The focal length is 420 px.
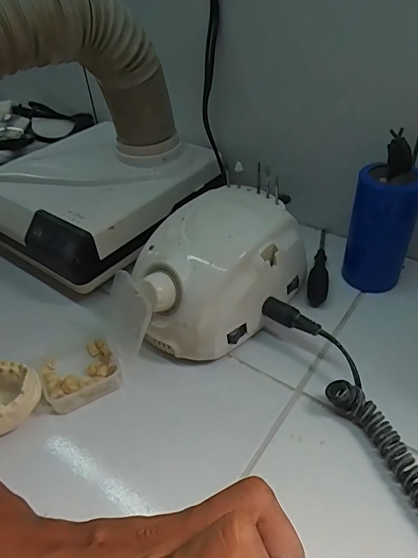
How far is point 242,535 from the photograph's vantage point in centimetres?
15.8

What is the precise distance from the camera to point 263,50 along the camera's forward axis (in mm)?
446

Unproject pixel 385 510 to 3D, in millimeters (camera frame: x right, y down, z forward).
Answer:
(100, 131, 239)

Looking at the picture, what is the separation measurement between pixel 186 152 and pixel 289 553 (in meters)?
0.356

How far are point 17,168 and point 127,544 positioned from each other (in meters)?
0.370

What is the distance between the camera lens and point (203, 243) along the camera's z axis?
0.316 m

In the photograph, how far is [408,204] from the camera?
32.4cm

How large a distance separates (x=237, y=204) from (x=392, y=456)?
8.25 inches

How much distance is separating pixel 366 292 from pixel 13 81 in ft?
1.476

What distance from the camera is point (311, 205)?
56.4 centimetres

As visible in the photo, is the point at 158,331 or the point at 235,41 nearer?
the point at 158,331

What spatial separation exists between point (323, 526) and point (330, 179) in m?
0.428

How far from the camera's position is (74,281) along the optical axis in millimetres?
353

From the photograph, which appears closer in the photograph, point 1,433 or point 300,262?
point 1,433

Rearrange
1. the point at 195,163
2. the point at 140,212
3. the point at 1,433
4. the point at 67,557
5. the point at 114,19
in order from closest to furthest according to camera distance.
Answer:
the point at 67,557
the point at 1,433
the point at 114,19
the point at 140,212
the point at 195,163

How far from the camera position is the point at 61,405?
11.44 inches

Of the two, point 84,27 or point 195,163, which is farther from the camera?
point 195,163

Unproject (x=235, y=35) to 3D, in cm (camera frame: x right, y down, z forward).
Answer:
(2.6, -23.5, 40.7)

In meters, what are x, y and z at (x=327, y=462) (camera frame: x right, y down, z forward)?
(0.074, 0.114, 0.262)

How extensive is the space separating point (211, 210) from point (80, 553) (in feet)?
0.797

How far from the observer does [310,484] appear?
0.827ft

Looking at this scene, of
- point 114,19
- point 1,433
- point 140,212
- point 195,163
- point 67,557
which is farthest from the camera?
point 195,163

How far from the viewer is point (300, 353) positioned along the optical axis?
1.071 feet
